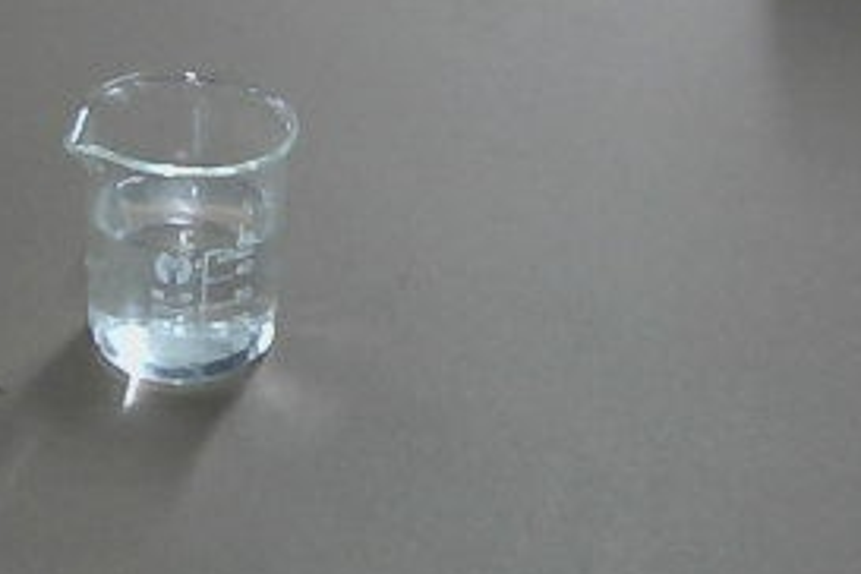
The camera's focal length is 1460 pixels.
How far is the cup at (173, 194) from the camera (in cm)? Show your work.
Real size ≈ 7.5 cm
Edges: (153, 384), (186, 74)
Size in pixels = √((186 - 153)² + (384 - 74)²) = 312 px
Distance = focal length × real size / size in pixels = 1460 × 7.5 / 312 = 35.1 cm
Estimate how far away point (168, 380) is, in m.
0.344
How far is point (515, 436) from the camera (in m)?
0.346
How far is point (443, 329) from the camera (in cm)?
38.0
